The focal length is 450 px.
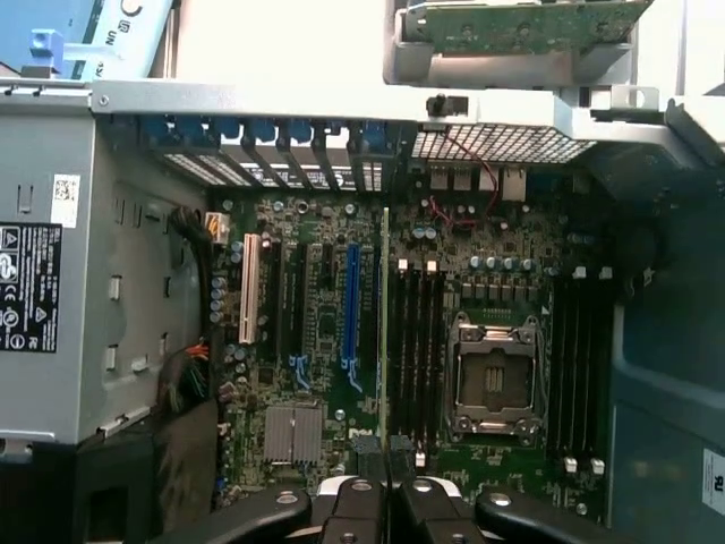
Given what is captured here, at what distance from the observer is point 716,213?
0.813ft

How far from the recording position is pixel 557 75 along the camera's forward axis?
0.373 m

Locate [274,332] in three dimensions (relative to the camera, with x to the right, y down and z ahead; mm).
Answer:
(-69, 44, 353)

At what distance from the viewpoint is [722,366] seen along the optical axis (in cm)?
23.9

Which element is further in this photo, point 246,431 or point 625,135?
point 246,431

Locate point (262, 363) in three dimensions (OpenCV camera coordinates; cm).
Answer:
(-8.0, 7.0, 36.1)

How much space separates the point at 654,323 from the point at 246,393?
30.7 centimetres

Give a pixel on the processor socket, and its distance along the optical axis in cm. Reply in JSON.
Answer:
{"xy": [493, 375], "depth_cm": 35.2}

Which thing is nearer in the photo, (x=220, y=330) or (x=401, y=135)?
(x=401, y=135)

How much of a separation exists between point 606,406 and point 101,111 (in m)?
0.392

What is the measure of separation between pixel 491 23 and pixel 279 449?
355mm

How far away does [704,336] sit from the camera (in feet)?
0.837

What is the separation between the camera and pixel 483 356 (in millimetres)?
352

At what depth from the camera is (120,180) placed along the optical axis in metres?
0.243

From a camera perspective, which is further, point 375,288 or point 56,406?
point 375,288

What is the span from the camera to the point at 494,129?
25.8 centimetres

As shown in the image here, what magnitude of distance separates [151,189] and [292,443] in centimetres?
21.6

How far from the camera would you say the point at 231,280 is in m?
0.363
